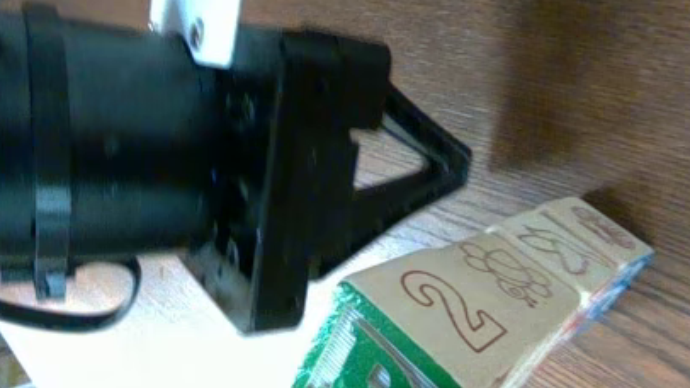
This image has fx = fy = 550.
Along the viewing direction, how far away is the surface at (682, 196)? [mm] Approximately 164 millimetres.
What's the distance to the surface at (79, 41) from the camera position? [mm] Around 120 millimetres.
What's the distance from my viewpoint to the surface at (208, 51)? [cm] 12.5 centimetres.
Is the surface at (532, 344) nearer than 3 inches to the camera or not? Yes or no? No.
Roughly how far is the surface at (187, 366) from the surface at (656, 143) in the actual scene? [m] Approximately 0.320 metres.
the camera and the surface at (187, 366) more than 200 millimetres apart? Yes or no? Yes.
